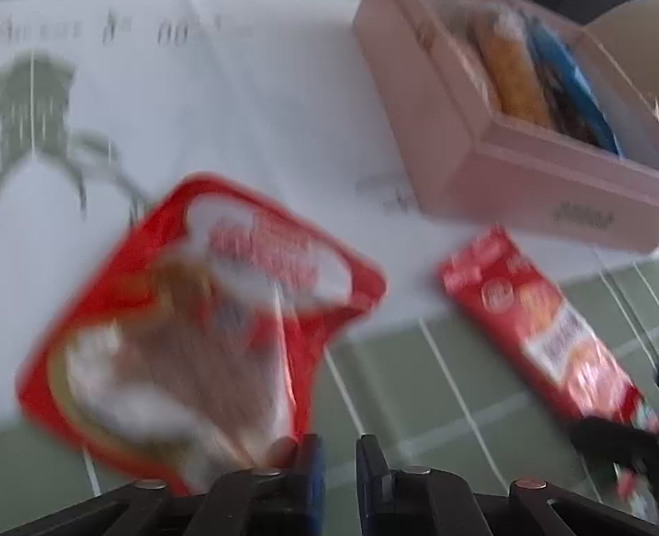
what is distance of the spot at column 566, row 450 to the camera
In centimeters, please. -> 20.7 cm
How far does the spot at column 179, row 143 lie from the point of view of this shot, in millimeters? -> 238 mm
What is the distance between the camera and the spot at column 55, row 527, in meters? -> 0.069 m
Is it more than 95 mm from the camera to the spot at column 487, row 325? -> yes
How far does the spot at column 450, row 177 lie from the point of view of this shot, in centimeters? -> 25.0 cm
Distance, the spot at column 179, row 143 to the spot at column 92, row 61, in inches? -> 3.3 in
